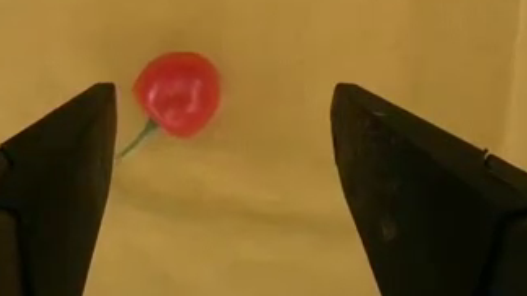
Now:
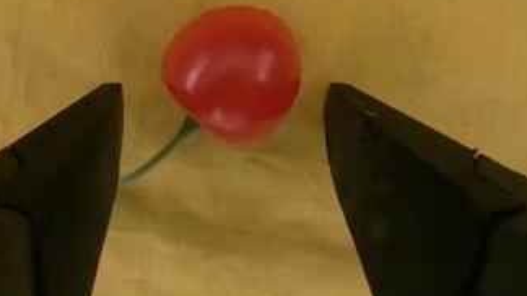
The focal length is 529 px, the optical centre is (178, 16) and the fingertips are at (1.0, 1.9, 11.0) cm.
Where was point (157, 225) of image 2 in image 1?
[130, 198]
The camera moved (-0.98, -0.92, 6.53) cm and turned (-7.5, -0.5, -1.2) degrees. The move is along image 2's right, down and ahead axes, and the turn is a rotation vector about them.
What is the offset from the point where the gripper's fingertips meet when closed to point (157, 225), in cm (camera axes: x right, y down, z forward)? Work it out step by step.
In image 1: (130, 198)
Lens distortion: small
Without the rotation = (130, 198) rotated by (7.5, 0.5, 1.2) degrees = (133, 122)
Parallax in y = 122 - 225 = -103 px
Pixels from centre = 122 - 16 = 106 px
Depth = (focal length * move down - pixels from centre * move ahead) / parallax = (529 * (-0.92) - 106 * 6.53) / (-103) = (-486.68 - 692.18) / (-103) = -1178.86 / (-103) = 11.4 cm
Right of the camera = (x - centre x) * depth / focal length = (157 - 178) * 11.4 / 529 = -0.5 cm
Down from the camera = (y - centre y) * depth / focal length = (225 - 16) * 11.4 / 529 = 4.5 cm
Offset = (right, down, depth) - fingertips = (-0.5, 4.5, 11.4) - (1.0, 1.9, 11.0) = (-1.5, 2.6, 0.4) cm
If I closed now, would that point be between the fingertips? no
